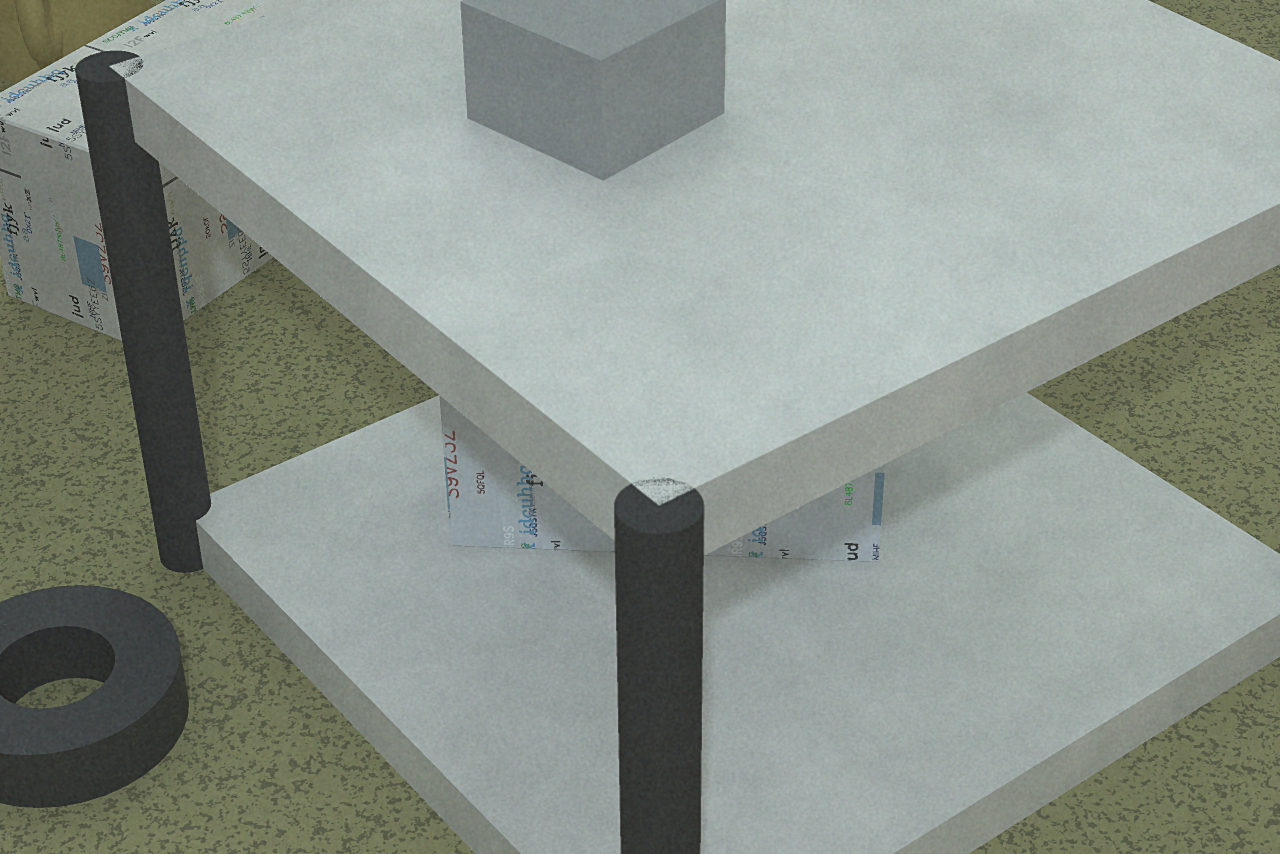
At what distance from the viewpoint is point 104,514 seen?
2.240 feet

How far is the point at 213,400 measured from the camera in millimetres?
729

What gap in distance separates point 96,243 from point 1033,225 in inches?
13.73

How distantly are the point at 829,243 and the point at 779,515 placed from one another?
7.7 centimetres

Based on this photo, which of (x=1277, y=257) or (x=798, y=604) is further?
(x=798, y=604)

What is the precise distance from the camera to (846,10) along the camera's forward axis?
1.950 feet

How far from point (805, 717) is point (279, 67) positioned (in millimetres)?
212

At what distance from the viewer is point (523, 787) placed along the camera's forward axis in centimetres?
56.5

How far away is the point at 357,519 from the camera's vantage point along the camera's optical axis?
0.651 m

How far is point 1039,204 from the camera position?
515mm

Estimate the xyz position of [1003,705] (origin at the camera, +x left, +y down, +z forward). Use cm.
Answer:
(-9.4, 7.2, 58.7)

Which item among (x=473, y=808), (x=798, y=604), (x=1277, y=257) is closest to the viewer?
(x=1277, y=257)

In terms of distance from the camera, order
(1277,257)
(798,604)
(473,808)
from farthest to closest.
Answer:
1. (798,604)
2. (473,808)
3. (1277,257)

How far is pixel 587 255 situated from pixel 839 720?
15.4 cm

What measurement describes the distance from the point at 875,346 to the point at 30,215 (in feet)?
1.236

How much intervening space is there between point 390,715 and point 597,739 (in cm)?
5.4

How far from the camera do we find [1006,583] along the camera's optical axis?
0.626m

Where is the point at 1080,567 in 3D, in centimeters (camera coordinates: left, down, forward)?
(-12.2, 3.9, 63.1)

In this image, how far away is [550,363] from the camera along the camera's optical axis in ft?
1.528

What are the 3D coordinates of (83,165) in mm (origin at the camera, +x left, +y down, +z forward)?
(176, -83, 718)

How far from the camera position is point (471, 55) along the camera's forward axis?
0.537 m
